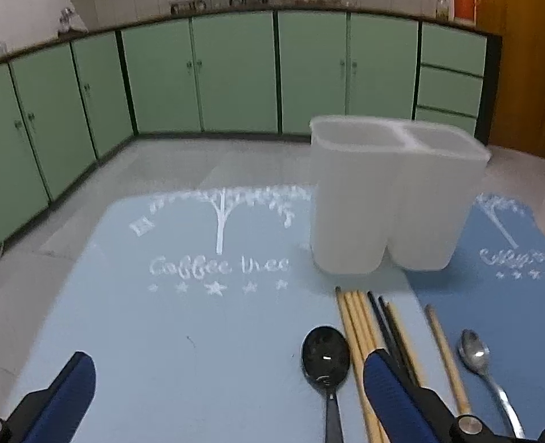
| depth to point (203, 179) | 63.1 in |
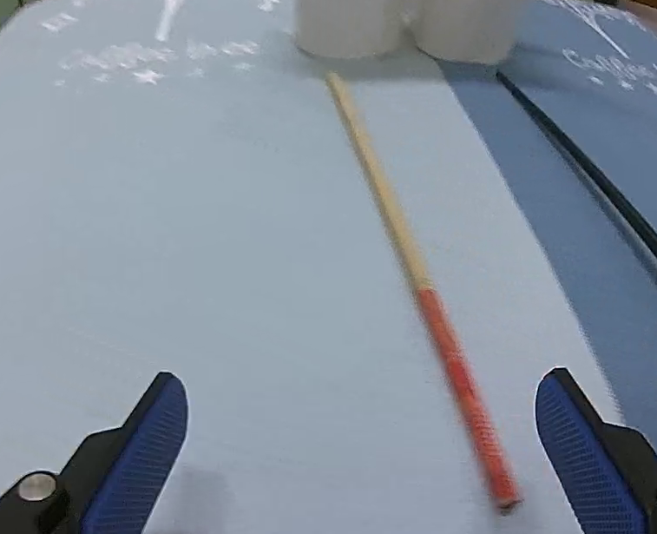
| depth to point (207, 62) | 11.5 in |
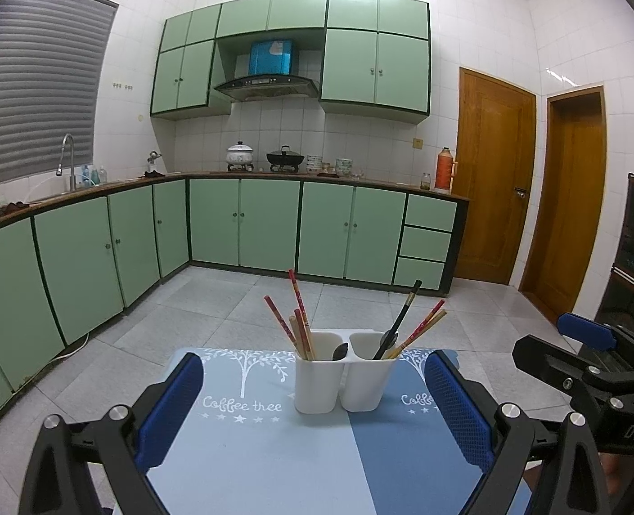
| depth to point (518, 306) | 76.2 in |
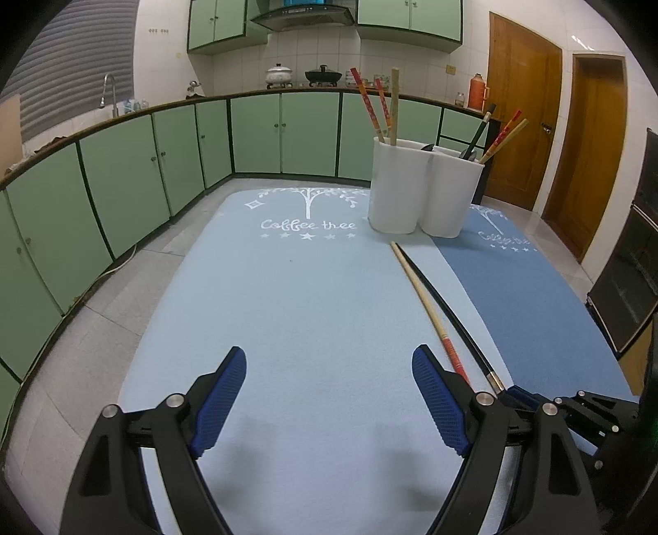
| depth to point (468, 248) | 12.7 in |
